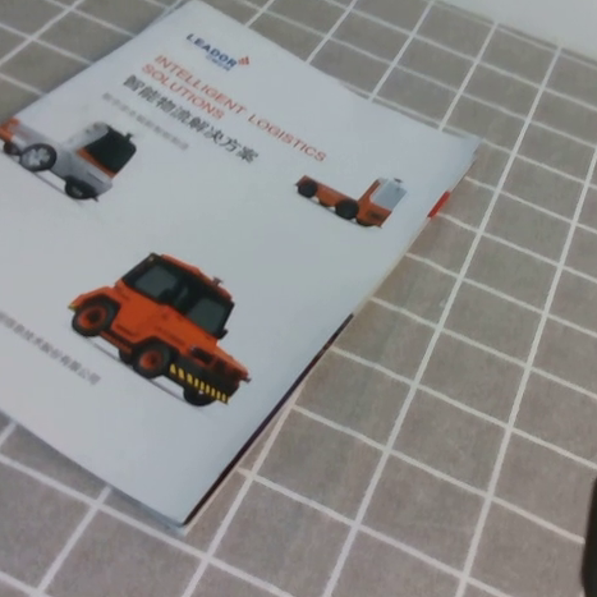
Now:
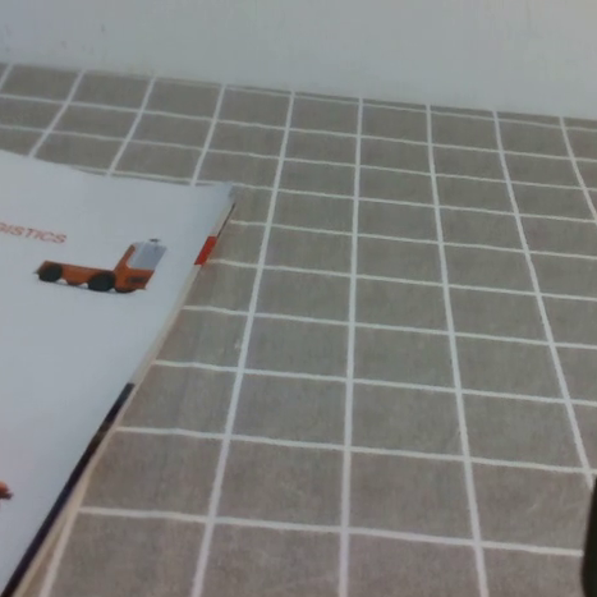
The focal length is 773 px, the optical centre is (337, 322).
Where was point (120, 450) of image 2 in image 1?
[332, 368]
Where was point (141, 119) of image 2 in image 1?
[410, 44]
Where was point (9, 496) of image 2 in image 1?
[248, 380]
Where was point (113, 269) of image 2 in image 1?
[358, 199]
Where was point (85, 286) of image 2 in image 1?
[332, 210]
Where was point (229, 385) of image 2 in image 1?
[427, 339]
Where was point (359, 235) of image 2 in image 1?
[578, 225]
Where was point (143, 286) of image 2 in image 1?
[380, 224]
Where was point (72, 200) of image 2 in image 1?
[337, 118]
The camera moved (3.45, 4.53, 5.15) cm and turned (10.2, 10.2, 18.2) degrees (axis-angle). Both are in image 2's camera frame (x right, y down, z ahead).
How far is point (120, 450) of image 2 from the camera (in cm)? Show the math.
Match in image 1: (332, 368)
Lens distortion: small
With the camera's turn undone = (332, 368) rotated by (-10.2, -10.2, -18.2) degrees = (231, 530)
Shift in x = 231 - 120 = 111 px
Pixels from centre = 231 - 337 = -106 px
Depth = (focal length × move right - pixels from centre × move ahead) / shift = (773 × 3.45 - (-106) × 5.15) / 111 = (2666.85 - (-545.9)) / 111 = 3212.75 / 111 = 28.9 cm
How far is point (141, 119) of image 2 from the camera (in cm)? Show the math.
Match in image 1: (410, 44)
Lens distortion: small
With the camera's turn undone = (410, 44) rotated by (-10.2, -10.2, -18.2) degrees = (208, 201)
Shift in y = 201 - 119 = 82 px
Pixels from centre = 201 - 322 = -121 px
Depth = (focal length × move down - pixels from centre × move ahead) / shift = (773 × 4.53 - (-121) × 5.15) / 82 = (3501.69 - (-623.15)) / 82 = 4124.84 / 82 = 50.3 cm
